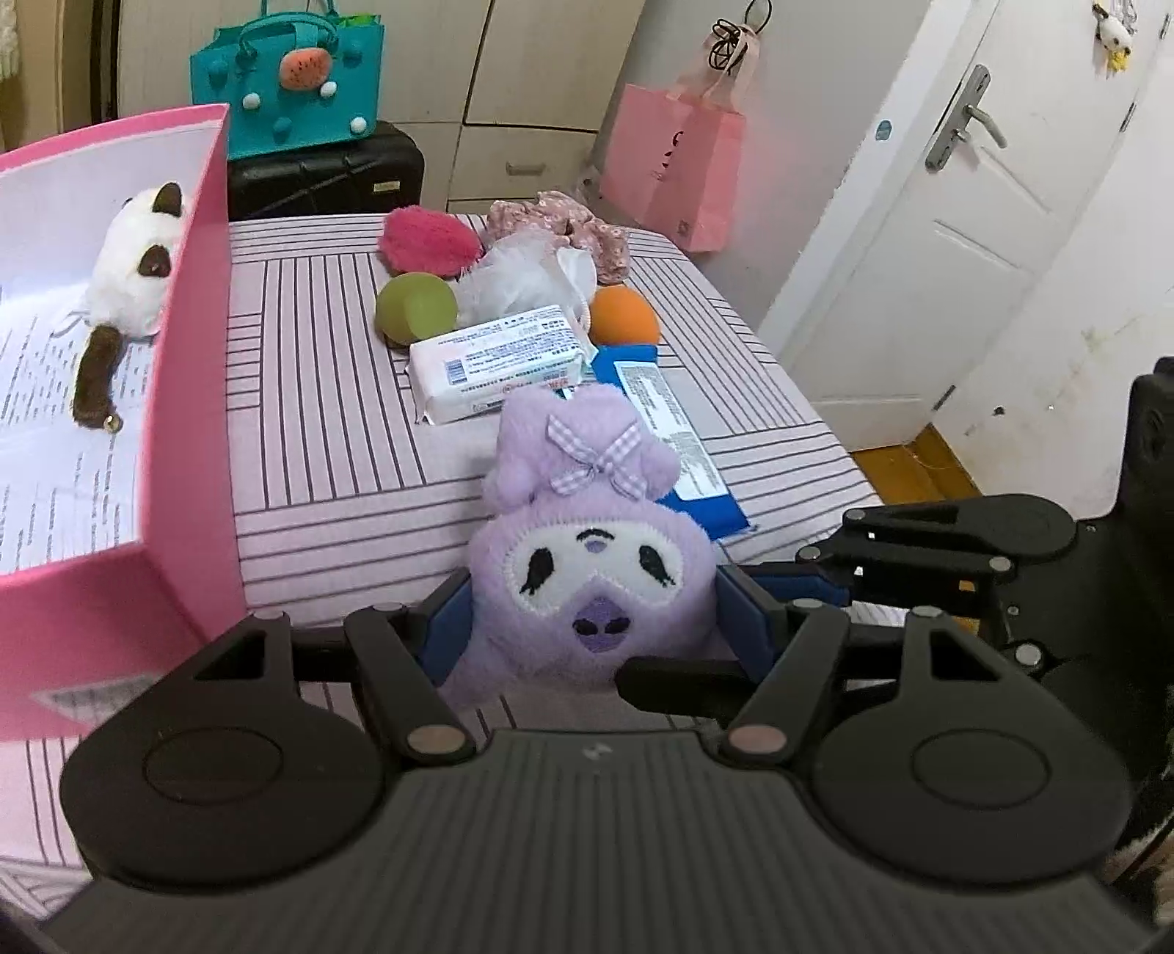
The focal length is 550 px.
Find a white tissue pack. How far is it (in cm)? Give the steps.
Location: (462, 372)
Edges: (411, 388), (579, 340)
Apparent span = sqrt((579 - 411)^2 + (388 - 340)^2) = 175 px
True span ≈ 8.4 cm
Depth = focal length * true span / apparent span = 550 * 8.4 / 175 = 26.4 cm
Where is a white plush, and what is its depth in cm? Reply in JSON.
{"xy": [140, 310], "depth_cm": 19.7}
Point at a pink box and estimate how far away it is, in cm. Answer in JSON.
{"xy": [148, 617], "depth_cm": 8.5}
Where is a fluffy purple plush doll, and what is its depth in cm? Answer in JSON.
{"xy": [588, 577], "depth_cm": 14.2}
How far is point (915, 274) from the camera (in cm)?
91.2
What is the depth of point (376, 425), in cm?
24.3
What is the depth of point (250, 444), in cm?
21.3
